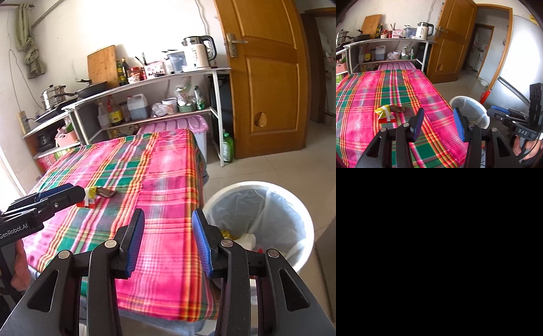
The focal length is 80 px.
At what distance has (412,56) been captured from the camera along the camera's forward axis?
114.4 centimetres

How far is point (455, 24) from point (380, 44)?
119.4 centimetres

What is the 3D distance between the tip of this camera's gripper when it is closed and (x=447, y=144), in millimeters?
118

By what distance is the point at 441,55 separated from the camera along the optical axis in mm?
1178

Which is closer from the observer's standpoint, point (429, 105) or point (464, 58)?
point (429, 105)

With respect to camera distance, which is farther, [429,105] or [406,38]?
[406,38]

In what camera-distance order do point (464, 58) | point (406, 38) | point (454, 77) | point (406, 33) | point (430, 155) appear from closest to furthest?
point (430, 155) < point (406, 38) < point (406, 33) < point (464, 58) < point (454, 77)

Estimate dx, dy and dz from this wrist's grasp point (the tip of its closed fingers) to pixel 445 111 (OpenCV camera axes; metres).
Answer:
(0.025, 0.046, 0.144)

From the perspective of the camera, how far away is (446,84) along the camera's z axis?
153.5cm

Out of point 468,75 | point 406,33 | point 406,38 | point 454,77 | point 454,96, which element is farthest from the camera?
point 468,75

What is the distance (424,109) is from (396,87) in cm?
16.4

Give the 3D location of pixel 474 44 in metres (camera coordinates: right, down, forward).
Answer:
(1.516, -1.848, 2.691)

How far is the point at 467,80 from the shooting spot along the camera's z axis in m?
2.033

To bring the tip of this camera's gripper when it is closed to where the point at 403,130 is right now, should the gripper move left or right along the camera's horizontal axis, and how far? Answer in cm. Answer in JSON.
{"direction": "left", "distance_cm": 3.3}

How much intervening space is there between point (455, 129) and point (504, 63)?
723 millimetres

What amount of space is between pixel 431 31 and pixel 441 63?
56.5 cm

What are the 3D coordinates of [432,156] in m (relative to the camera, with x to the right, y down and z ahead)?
(-0.013, 0.156, 0.135)

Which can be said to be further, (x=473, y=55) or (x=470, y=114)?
(x=473, y=55)

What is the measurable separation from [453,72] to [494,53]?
5.088 ft

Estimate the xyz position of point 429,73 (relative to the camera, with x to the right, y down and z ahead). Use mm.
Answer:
(-149, -241, 1260)

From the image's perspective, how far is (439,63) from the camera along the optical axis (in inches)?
49.27

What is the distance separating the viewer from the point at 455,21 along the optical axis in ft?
2.934

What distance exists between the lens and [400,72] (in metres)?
0.438

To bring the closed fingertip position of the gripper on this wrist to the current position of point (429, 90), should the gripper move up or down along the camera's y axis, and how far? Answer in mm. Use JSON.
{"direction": "up", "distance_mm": 29}

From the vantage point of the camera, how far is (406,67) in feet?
3.372

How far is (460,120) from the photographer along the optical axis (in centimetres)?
8.5

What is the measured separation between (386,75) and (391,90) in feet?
0.484
